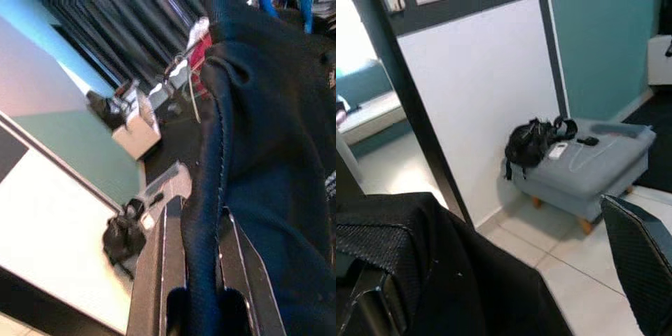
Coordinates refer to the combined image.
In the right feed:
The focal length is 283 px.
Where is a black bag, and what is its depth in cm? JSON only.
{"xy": [532, 139], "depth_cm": 115.3}
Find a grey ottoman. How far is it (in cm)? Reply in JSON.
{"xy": [584, 168], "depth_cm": 103.6}
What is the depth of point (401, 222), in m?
0.076
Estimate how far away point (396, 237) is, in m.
0.072
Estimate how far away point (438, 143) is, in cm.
111.1
